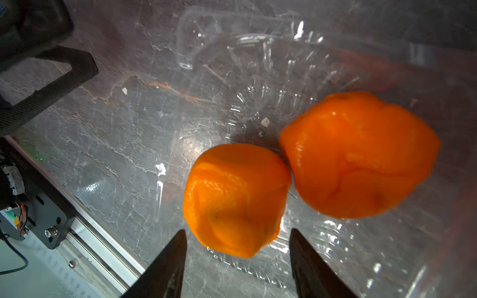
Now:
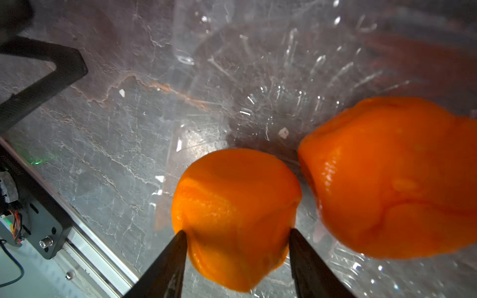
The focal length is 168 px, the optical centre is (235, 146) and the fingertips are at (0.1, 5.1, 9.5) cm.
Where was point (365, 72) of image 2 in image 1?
[328, 72]
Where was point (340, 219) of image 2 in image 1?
[309, 188]
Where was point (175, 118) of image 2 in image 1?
[172, 112]
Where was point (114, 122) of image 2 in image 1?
[117, 117]
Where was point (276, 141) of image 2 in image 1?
[259, 129]
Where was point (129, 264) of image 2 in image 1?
[130, 249]
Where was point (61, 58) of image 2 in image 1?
[76, 61]
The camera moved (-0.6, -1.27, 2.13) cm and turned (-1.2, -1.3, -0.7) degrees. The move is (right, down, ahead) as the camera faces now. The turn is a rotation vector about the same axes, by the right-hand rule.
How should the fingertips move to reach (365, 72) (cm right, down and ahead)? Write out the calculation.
Same point in image 1: (328, 72)
Lens distortion: small
Corrected for the turn = (328, 72) rotated by (1.2, 1.3, 0.7) degrees = (335, 68)
Parallax in x = 335 - 365 = -30 px
Pixels from centre = 335 - 235 = 100 px
Depth = (focal length * move right - pixels from centre * move ahead) / parallax = (168 * (-0.6) - 100 * 2.13) / (-30) = (-100.8 - 213) / (-30) = -313.8 / (-30) = 10.5 cm
Right of the camera ~ 8.2 cm
Down from the camera ~ -4.4 cm
Offset = (right, down, depth) - fingertips = (8.2, -4.4, 10.5) - (0.1, 5.1, 9.5) = (8.1, -9.5, 1.0) cm
If I closed now, would that point be between the fingertips? no
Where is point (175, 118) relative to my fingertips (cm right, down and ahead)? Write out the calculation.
Same point in image 1: (172, 112)
Lens distortion: small, but non-square pixels can throw off triangulation
Depth by eye ~ 14.4 cm
Right of the camera = (x - centre x) * depth / focal length = (175 - 235) * 14.4 / 168 = -5.1 cm
Down from the camera = (y - centre y) * depth / focal length = (118 - 146) * 14.4 / 168 = -2.4 cm
Offset = (right, down, depth) - fingertips = (-5.1, -2.4, 14.4) - (0.1, 5.1, 9.5) = (-5.2, -7.5, 4.9) cm
If I closed now, would that point be between the fingertips? no
